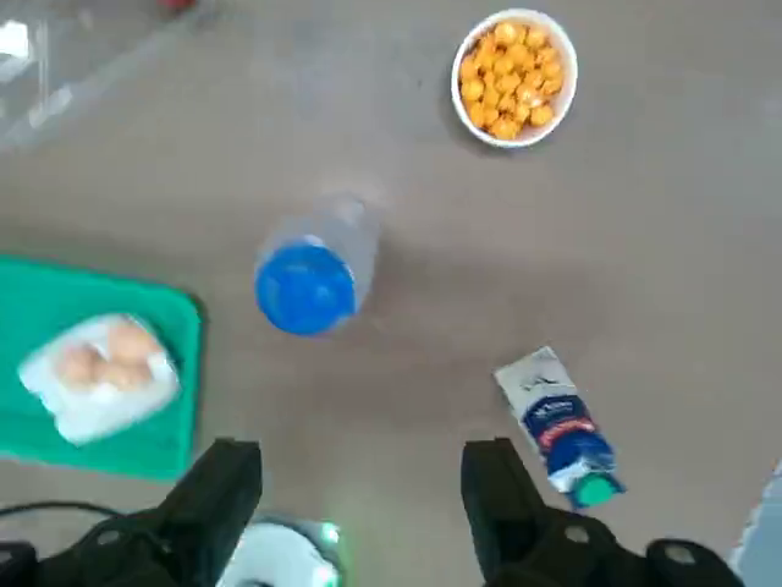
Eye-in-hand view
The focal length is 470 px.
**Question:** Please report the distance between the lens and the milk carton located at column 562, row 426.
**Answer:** 43.2 cm or so.

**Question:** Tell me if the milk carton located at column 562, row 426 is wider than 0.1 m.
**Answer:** no

